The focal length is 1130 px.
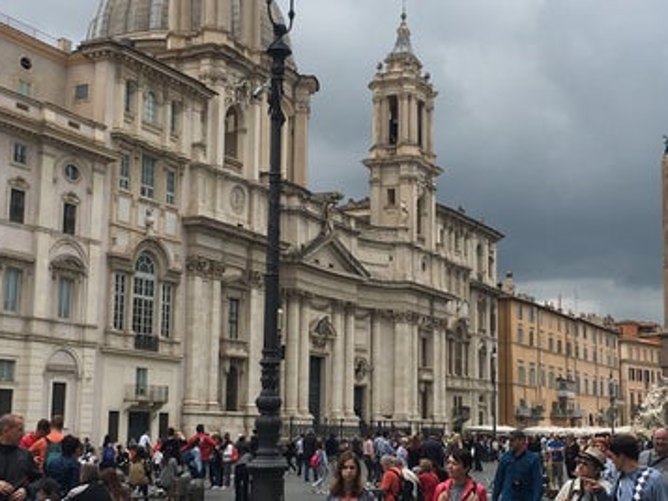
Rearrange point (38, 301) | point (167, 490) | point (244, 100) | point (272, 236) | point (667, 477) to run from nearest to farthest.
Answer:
point (667, 477) → point (272, 236) → point (167, 490) → point (38, 301) → point (244, 100)

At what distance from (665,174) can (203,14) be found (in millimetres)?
20382

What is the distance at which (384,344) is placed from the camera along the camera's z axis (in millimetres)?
58800

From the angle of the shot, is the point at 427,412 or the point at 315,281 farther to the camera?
the point at 427,412

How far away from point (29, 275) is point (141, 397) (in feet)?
21.2

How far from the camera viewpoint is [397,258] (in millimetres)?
60378

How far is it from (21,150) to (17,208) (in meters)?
1.89

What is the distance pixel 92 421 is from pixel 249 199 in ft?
43.2

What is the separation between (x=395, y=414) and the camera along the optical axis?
2301 inches

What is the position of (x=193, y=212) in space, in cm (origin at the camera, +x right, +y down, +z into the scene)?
(-537, -147, 4331)

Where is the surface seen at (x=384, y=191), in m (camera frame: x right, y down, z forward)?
(2.83, -3.29, 62.92)

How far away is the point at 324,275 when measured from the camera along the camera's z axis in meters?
52.7

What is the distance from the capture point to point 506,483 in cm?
1088

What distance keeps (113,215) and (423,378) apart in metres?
27.2

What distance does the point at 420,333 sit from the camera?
202 feet

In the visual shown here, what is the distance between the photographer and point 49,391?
1422 inches

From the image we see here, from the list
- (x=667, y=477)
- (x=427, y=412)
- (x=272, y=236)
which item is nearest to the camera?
(x=667, y=477)

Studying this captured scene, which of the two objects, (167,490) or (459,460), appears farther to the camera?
(167,490)

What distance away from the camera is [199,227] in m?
43.0

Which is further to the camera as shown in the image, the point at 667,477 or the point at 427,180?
the point at 427,180

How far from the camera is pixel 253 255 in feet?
155

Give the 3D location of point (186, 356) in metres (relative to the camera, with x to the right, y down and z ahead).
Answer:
(-5.58, 3.99, 42.69)

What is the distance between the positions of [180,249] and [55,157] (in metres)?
7.21
